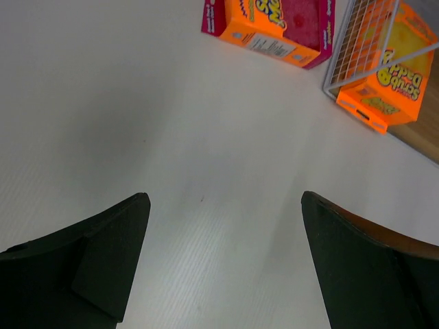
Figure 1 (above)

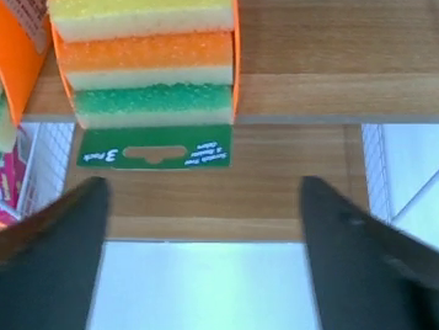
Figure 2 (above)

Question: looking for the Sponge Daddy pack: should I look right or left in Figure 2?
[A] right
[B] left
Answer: [B] left

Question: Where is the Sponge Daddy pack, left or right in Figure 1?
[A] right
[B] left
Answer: [A] right

